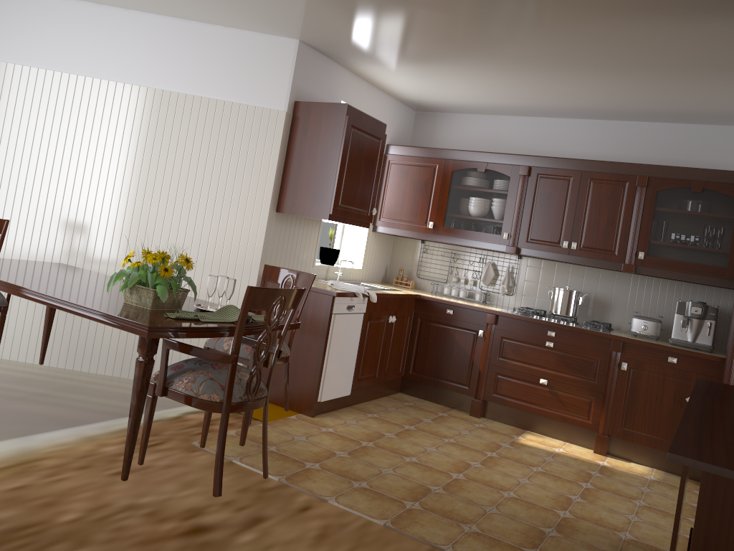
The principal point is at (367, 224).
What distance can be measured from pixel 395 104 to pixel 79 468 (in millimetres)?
3876

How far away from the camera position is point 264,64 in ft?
14.2

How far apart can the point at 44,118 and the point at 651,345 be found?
4317 mm

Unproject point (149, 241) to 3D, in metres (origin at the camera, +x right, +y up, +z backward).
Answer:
(-1.46, -0.11, -4.26)

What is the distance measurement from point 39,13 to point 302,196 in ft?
7.09

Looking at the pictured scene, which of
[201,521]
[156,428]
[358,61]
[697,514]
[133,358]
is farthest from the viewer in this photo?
[358,61]

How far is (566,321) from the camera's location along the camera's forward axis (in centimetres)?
471

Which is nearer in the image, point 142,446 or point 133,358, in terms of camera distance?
point 142,446

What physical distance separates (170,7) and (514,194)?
281 centimetres

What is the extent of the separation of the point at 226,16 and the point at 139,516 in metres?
2.99

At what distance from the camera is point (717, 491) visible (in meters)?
2.19

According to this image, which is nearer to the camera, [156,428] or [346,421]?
[156,428]

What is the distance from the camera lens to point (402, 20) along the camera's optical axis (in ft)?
11.9

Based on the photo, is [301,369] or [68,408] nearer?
[68,408]

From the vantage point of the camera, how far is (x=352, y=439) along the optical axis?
12.2 ft

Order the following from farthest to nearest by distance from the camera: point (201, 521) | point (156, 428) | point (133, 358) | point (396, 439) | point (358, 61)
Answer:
point (358, 61) > point (133, 358) > point (396, 439) > point (156, 428) > point (201, 521)

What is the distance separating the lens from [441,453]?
12.3ft

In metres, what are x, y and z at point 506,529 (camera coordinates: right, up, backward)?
(0.62, -1.35, -2.82)

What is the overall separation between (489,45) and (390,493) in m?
2.56

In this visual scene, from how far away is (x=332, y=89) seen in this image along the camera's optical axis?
4.75m

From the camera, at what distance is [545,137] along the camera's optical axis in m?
5.33

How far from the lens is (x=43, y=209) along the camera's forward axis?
4.23m

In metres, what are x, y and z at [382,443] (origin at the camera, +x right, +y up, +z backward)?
(0.09, -1.29, -3.75)
